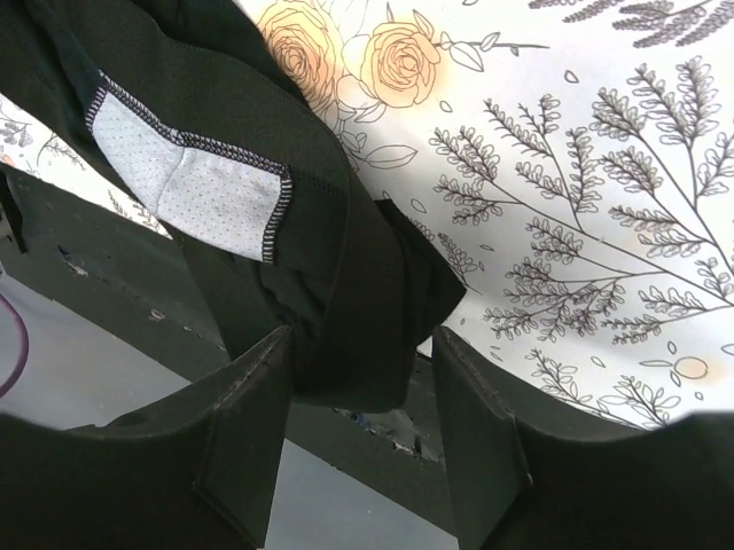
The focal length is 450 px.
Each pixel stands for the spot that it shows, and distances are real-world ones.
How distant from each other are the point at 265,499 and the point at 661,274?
0.131 meters

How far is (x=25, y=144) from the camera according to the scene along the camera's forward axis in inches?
10.91

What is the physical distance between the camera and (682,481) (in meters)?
0.036

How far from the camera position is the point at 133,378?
0.373m

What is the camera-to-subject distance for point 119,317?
1.084 feet

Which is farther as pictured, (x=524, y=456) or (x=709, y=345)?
(x=709, y=345)

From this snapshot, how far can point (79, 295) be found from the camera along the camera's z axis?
13.62 inches

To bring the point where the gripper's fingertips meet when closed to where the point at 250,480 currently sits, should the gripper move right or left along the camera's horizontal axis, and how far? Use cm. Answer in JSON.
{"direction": "left", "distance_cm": 2.3}

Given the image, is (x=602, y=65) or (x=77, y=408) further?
(x=77, y=408)

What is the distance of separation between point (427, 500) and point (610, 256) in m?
0.180

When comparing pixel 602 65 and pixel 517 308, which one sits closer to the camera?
pixel 602 65

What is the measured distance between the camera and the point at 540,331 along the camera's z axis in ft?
0.551

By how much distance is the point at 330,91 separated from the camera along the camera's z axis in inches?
6.35

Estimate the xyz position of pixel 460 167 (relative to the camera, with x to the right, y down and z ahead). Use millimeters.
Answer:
(31, -38, 152)

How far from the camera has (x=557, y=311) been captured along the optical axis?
6.31 inches

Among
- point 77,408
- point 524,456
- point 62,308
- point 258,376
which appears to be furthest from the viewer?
point 77,408

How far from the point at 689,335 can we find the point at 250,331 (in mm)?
176

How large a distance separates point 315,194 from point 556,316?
0.097 m

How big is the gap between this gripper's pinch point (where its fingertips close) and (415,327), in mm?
23

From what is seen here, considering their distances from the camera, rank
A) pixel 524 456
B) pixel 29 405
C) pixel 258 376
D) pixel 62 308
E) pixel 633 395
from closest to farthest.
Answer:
1. pixel 524 456
2. pixel 258 376
3. pixel 633 395
4. pixel 62 308
5. pixel 29 405

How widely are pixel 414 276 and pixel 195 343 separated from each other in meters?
0.188

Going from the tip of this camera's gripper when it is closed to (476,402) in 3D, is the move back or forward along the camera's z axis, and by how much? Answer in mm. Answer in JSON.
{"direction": "back", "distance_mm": 61}

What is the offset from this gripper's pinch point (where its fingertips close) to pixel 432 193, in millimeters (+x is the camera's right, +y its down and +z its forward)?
(25, -50, 13)

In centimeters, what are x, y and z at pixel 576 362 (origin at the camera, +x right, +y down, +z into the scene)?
(7.8, 3.1, 16.7)

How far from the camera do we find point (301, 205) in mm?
165

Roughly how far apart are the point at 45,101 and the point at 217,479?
215 millimetres

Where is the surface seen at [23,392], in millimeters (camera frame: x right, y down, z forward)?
(-436, 142, 564)
